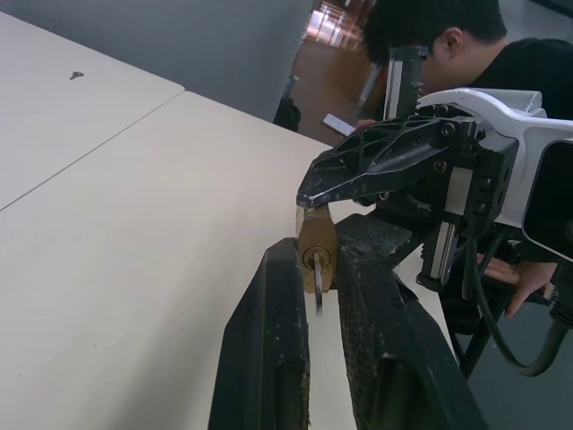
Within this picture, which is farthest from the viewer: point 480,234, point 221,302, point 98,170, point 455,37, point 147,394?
point 455,37

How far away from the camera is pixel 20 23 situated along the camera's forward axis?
535 millimetres

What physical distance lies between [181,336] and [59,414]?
0.242 feet

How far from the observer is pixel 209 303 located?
0.840 feet

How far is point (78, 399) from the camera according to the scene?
0.591ft

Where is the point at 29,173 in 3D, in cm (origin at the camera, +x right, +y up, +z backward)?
(-21.5, 3.6, -29.3)

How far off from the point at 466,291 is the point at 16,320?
0.25 m

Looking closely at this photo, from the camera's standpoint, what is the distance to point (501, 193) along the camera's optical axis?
142 millimetres

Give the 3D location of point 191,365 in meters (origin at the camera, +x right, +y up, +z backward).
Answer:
(-0.058, -0.092, -0.216)

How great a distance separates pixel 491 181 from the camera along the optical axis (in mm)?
132

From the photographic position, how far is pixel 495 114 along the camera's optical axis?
138 millimetres

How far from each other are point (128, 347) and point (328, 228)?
17.4cm

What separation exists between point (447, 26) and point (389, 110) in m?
0.68

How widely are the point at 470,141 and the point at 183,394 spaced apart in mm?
195

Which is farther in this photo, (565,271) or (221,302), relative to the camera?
(221,302)

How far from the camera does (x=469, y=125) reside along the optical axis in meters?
0.13

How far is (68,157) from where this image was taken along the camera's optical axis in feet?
1.07

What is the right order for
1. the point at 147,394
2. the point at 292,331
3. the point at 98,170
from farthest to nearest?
the point at 98,170, the point at 147,394, the point at 292,331

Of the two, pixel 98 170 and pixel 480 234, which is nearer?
pixel 480 234

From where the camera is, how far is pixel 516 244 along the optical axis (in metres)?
0.16

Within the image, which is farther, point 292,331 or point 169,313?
point 169,313

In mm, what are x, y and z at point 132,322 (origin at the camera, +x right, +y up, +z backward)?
(-98, -67, -224)

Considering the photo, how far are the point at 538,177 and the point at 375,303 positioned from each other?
10.8cm
